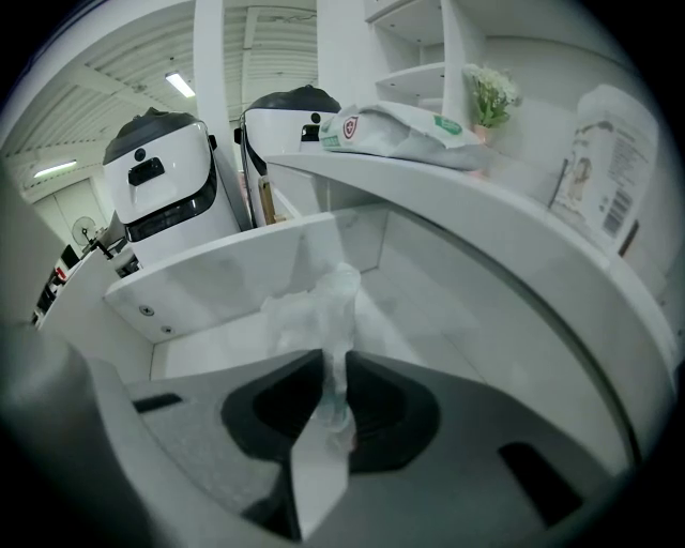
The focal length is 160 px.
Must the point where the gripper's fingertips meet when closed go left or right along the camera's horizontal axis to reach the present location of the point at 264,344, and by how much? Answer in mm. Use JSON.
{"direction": "left", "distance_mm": 55}

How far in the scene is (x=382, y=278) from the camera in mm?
187

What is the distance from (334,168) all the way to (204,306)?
0.508ft

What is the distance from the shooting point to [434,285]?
12.3 cm

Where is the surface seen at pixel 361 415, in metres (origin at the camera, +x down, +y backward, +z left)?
(0.088, -0.080, -0.016)

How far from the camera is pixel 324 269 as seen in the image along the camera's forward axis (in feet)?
0.54

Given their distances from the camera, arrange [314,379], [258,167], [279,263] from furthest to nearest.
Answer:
[258,167] > [279,263] > [314,379]

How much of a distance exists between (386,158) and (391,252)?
10.2cm

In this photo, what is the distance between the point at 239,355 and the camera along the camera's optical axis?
12.1 centimetres

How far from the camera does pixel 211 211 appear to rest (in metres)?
0.63

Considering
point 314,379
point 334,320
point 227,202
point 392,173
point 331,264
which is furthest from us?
point 227,202

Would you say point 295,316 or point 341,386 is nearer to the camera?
point 341,386

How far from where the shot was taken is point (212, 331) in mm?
134

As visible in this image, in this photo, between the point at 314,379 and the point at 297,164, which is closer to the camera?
the point at 314,379

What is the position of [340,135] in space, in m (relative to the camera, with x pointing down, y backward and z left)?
(-0.122, -0.117, -0.005)

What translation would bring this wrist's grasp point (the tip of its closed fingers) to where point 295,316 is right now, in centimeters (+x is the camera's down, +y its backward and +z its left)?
(-1.9, -1.5, 2.3)

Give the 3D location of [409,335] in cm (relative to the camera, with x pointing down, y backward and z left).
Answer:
(5.8, -13.7, -6.9)

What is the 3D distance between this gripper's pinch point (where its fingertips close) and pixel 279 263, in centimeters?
7.9

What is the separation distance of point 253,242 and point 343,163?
8.4cm

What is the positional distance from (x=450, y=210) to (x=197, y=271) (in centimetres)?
15.5

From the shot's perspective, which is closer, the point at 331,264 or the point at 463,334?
the point at 463,334

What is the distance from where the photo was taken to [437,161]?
8.1 centimetres

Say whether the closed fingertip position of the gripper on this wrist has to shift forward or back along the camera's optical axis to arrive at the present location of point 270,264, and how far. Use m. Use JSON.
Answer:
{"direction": "forward", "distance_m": 0.026}

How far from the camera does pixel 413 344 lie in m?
0.13

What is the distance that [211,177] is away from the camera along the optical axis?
59.9 centimetres

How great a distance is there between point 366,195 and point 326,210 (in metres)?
0.04

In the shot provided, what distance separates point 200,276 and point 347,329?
121 mm
